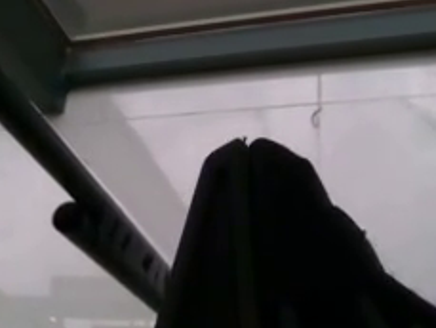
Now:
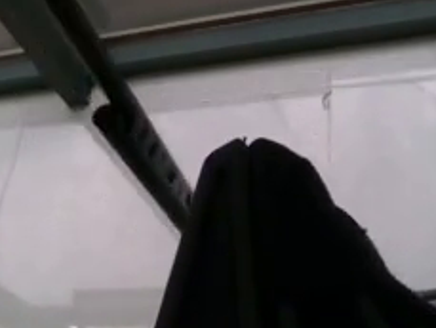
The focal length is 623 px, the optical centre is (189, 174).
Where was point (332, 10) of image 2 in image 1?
[324, 19]
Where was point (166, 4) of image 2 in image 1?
[147, 7]
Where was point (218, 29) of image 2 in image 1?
[202, 35]
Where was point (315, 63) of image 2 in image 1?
[304, 76]
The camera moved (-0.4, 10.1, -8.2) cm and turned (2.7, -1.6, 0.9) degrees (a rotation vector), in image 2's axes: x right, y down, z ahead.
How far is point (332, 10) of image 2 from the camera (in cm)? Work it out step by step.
Match in image 1: (324, 19)
Lens distortion: small
Without the rotation = (324, 19) rotated by (-2.7, 1.6, -0.9) degrees = (339, 47)
Shift in y = 47 - 10 = 37 px
Pixels from centre = 47 - 174 = -127 px
Depth = (focal length × move down - pixels from centre × move ahead) / shift = (623 × 10.1 - (-127) × (-8.2)) / 37 = (6292.3 - 1041.4) / 37 = 5250.9 / 37 = 141.9 cm
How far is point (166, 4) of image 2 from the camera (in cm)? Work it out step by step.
Match in image 1: (147, 7)
Lens distortion: small
Without the rotation = (147, 7) rotated by (-2.7, 1.6, -0.9) degrees = (162, 39)
Shift in y = 39 - 4 = 35 px
Pixels from centre = 39 - 174 = -135 px
Depth = (focal length × move down - pixels from centre × move ahead) / shift = (623 × 10.1 - (-135) × (-8.2)) / 35 = (6292.3 - 1107) / 35 = 5185.3 / 35 = 148.2 cm
